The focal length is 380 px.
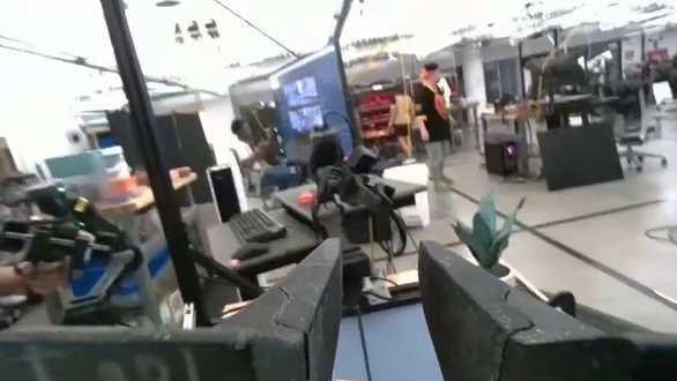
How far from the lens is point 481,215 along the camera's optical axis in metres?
0.809

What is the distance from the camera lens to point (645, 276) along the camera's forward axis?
7.261ft

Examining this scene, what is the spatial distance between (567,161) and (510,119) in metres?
0.751

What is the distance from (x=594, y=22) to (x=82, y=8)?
5209mm

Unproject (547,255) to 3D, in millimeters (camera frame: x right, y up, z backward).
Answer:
(1539, -482, -2710)

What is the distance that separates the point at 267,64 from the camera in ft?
13.331

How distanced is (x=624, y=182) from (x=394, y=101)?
8.617 ft

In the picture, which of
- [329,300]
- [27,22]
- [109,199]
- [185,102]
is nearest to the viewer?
[329,300]

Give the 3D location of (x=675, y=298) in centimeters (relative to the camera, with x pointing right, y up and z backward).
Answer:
(182.1, -58.4, -196.9)

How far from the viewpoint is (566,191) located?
3.983 meters

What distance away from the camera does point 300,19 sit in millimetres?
3850

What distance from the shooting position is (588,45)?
165.49 inches

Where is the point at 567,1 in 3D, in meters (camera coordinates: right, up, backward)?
(2.584, 2.127, -4.123)

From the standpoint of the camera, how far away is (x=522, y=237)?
121.96 inches

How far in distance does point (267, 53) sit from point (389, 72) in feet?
4.595

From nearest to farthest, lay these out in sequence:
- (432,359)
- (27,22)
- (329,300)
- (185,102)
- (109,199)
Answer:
1. (329,300)
2. (432,359)
3. (109,199)
4. (27,22)
5. (185,102)

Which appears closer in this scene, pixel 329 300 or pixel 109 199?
pixel 329 300

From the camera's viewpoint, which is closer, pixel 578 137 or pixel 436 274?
pixel 436 274

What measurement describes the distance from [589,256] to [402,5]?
3.145 m

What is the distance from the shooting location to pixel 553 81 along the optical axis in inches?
148.18

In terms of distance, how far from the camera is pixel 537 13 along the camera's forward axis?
13.744 ft

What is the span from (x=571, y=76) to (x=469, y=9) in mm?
1327
